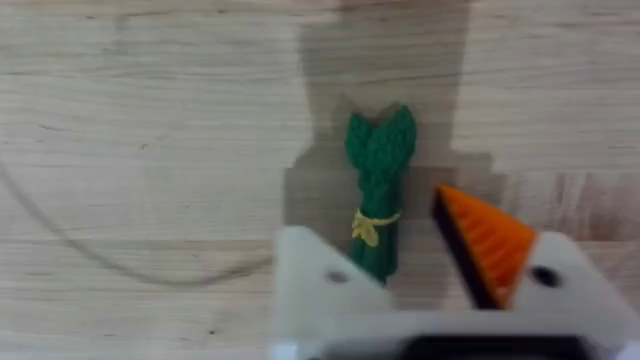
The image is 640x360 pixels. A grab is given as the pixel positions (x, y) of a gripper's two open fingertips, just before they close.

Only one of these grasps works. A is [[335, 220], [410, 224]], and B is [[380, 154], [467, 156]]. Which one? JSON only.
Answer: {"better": "A", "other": "finger_hits_object"}

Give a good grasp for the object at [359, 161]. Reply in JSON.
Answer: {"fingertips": [[333, 190], [418, 192]]}

